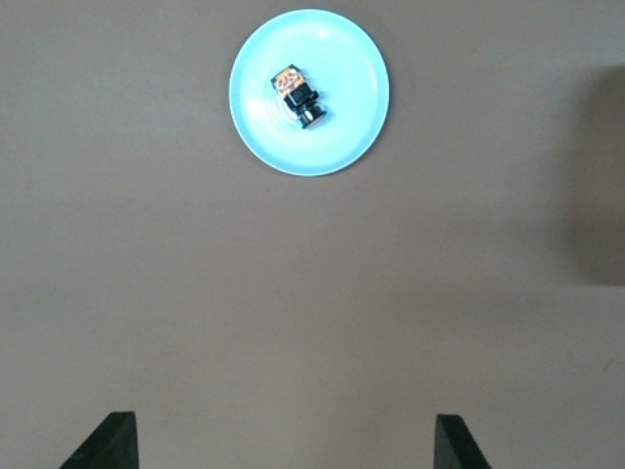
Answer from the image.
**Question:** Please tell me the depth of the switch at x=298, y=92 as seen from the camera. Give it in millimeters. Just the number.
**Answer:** 583

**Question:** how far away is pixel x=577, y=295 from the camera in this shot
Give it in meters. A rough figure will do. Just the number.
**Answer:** 0.62

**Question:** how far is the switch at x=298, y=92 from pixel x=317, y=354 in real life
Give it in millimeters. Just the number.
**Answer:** 329

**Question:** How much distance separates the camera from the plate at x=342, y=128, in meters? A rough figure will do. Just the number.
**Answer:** 0.60

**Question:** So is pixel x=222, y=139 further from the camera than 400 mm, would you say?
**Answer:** yes

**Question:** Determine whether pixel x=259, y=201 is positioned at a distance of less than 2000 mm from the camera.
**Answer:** yes

